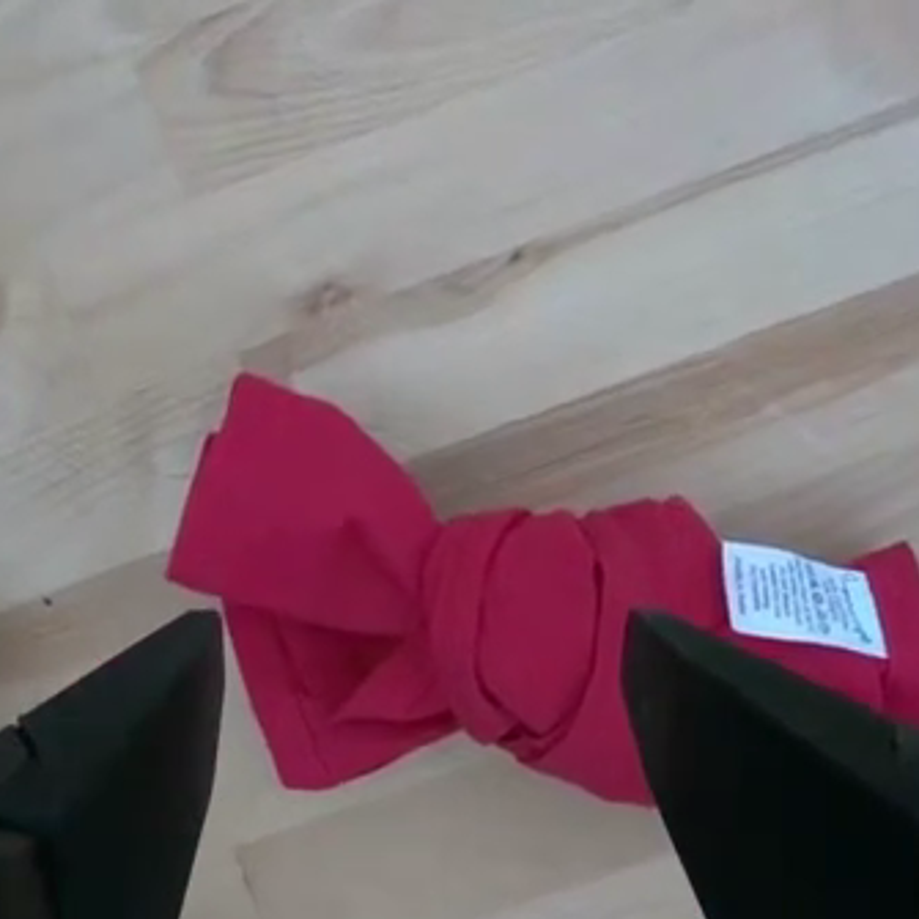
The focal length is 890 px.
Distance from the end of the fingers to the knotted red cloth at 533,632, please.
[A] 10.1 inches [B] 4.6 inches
B
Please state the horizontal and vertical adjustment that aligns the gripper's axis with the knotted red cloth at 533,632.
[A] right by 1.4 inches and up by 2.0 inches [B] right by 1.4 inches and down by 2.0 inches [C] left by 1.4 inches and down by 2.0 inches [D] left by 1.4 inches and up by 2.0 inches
B
